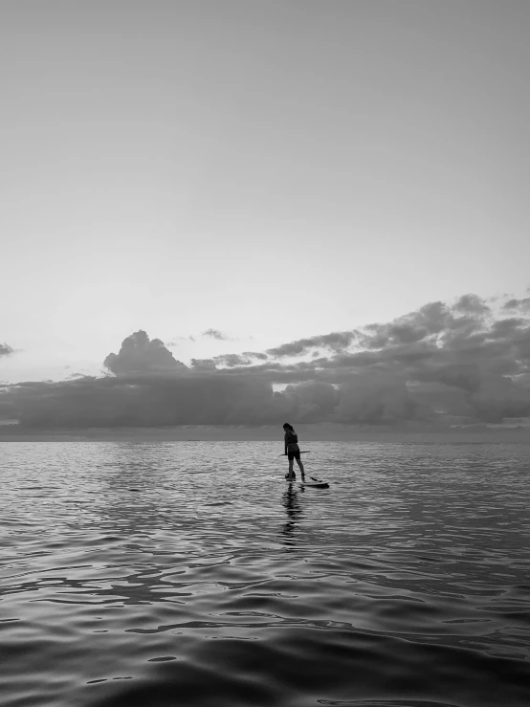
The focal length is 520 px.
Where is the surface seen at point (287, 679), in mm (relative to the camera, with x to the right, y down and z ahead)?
(247, 3584, 5730)

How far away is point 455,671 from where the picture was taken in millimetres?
5945

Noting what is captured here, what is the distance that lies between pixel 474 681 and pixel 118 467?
54345 millimetres

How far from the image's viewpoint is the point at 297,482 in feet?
107

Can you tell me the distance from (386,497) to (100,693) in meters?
22.4

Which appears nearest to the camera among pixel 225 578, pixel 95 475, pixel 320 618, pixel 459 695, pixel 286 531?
pixel 459 695

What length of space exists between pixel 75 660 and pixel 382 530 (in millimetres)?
11860

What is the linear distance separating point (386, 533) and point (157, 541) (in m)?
6.82

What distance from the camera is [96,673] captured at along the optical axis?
231 inches

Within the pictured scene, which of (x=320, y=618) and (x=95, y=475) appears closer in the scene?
(x=320, y=618)

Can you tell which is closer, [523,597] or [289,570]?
[523,597]

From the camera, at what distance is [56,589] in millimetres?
9586

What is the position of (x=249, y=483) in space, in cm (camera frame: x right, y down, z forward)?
(-103, 850, 3406)

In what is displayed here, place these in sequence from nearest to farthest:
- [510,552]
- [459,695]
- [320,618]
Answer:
[459,695], [320,618], [510,552]

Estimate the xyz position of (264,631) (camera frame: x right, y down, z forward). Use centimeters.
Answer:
(-1, 388, 727)

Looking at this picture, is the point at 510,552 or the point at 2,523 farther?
the point at 2,523

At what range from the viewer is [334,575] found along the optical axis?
34.7ft

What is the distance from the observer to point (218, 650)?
21.7ft

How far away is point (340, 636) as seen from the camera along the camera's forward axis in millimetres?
7145

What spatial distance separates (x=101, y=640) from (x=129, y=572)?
4173mm

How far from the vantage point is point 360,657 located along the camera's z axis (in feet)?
20.9

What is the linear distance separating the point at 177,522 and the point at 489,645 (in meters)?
12.8

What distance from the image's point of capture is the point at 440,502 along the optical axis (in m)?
23.9
